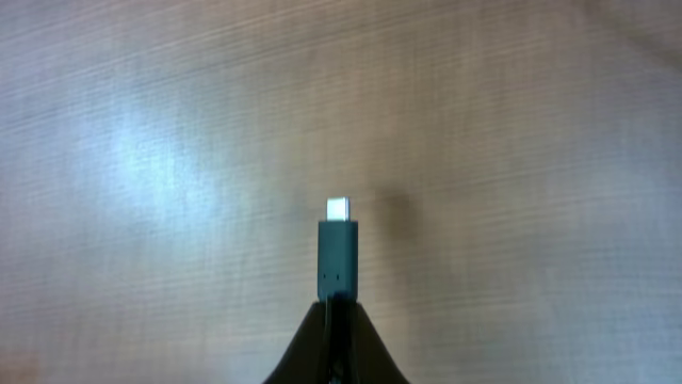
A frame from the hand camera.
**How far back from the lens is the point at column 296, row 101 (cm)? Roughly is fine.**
~12 cm.

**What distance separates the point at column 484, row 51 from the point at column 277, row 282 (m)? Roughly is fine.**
~0.11 m.

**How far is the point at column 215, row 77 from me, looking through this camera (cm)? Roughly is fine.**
~13 cm.

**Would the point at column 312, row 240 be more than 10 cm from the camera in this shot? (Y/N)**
Y.

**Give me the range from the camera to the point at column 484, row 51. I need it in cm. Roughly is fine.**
~11 cm.

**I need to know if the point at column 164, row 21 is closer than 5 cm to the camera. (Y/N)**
N.

